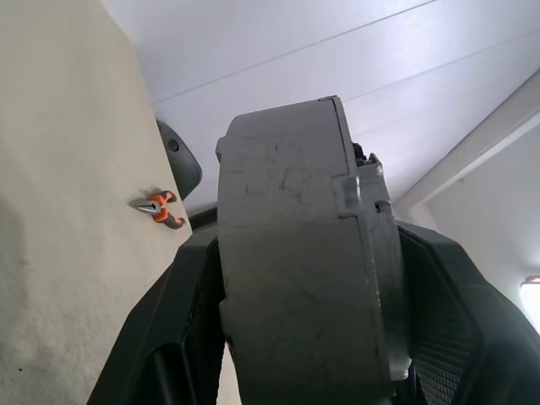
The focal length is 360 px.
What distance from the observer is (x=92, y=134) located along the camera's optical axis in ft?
1.201

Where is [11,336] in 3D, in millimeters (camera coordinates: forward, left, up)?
(180, 133, -69)

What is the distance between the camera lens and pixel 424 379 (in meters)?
0.076

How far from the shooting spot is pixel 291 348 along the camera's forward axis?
66 millimetres

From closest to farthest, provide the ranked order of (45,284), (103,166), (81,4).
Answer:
(45,284)
(103,166)
(81,4)

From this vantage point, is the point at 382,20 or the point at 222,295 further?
the point at 382,20

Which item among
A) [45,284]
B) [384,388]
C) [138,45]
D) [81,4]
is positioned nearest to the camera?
[384,388]

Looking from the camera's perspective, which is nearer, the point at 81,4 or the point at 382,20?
the point at 81,4

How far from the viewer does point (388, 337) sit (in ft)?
0.257

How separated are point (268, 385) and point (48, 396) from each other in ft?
0.595

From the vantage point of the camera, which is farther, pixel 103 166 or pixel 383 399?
pixel 103 166

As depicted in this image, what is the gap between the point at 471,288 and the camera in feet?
0.208

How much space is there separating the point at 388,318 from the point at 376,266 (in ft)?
0.040

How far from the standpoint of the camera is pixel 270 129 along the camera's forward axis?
0.092 m

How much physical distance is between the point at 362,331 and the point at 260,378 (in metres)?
0.023

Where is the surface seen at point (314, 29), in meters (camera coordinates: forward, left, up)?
(0.793, -0.101, 0.392)

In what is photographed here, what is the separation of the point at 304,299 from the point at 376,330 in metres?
0.015

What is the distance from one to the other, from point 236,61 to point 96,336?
69.5cm

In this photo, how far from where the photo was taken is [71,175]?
0.967 ft

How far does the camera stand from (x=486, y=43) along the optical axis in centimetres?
102.4

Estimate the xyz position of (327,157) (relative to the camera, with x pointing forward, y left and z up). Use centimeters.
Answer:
(8.0, -1.3, 1.0)

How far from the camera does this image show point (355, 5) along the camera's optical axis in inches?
30.31
